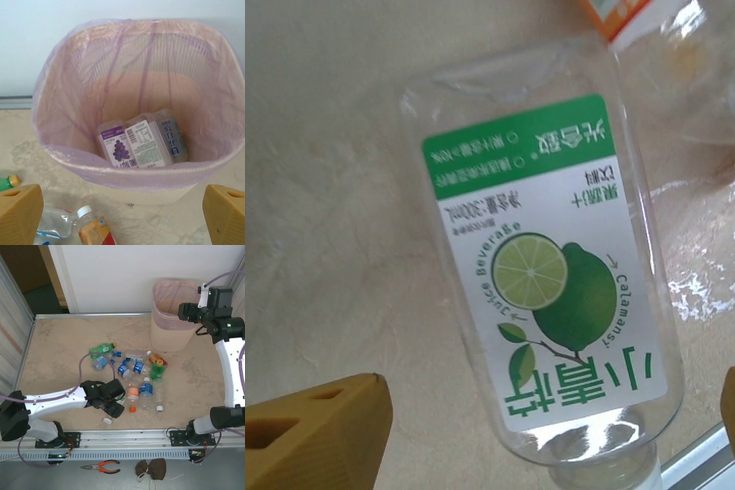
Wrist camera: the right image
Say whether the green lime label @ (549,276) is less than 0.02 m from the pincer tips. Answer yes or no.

no

